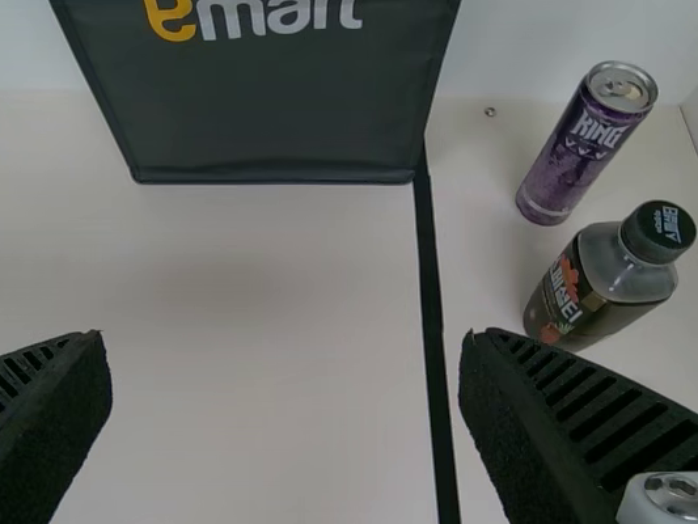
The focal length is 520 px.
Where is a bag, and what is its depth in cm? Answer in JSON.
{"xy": [280, 115], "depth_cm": 44.7}
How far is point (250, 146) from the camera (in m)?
0.484
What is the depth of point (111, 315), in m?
0.468
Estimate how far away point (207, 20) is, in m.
0.350
